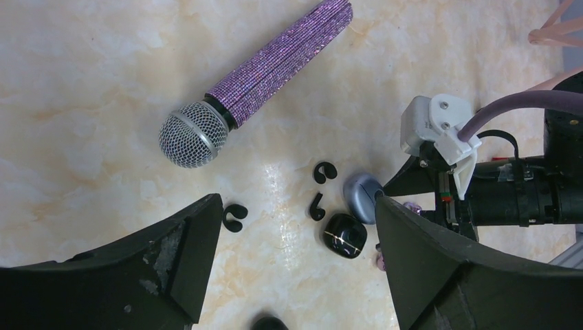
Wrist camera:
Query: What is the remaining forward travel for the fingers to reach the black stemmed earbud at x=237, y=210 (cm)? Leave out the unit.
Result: 7.0
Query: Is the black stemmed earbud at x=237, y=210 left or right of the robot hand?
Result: left
